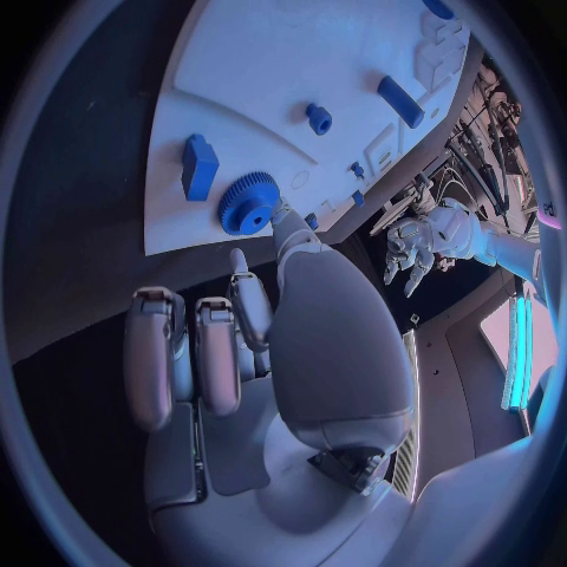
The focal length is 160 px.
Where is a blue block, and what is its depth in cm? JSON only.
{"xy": [199, 165], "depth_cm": 6.2}
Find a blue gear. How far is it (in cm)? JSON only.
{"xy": [248, 204], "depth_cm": 12.4}
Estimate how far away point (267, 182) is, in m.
0.125
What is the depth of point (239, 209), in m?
0.127
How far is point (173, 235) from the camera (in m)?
0.129
